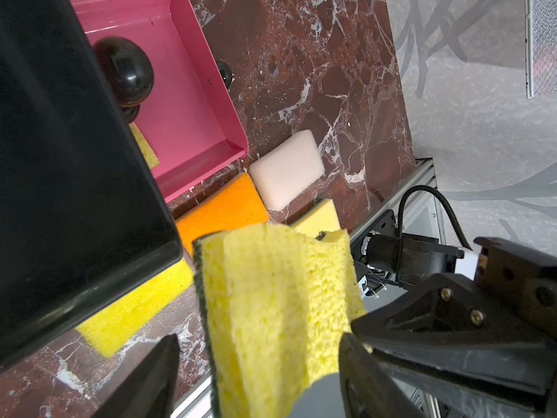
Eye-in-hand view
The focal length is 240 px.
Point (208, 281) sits 78 millimetres from the camera.
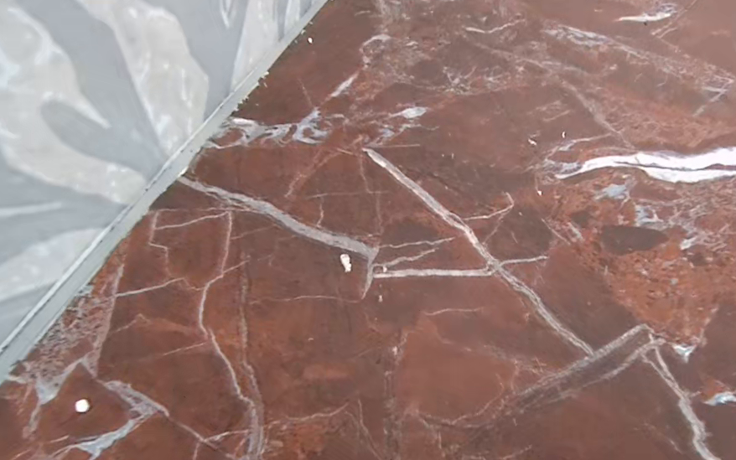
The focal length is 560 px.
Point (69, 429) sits 216 millimetres from the camera.
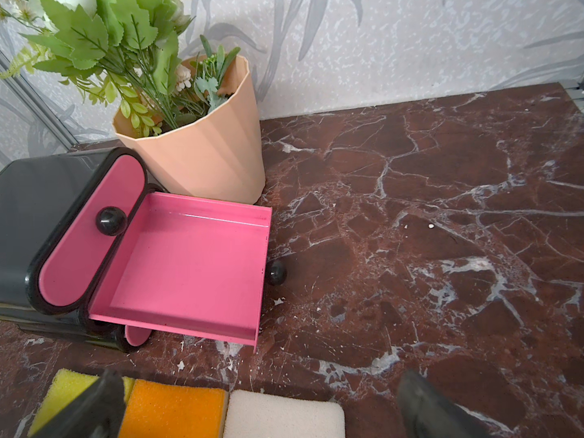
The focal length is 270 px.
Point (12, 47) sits 580 millimetres from the camera.
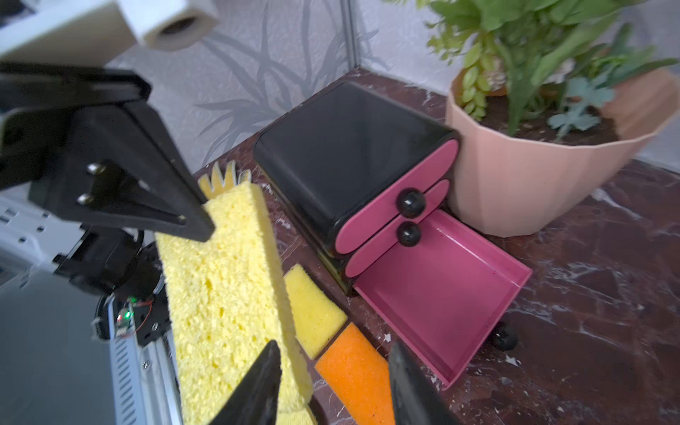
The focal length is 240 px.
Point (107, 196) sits 141 millimetres from the camera.
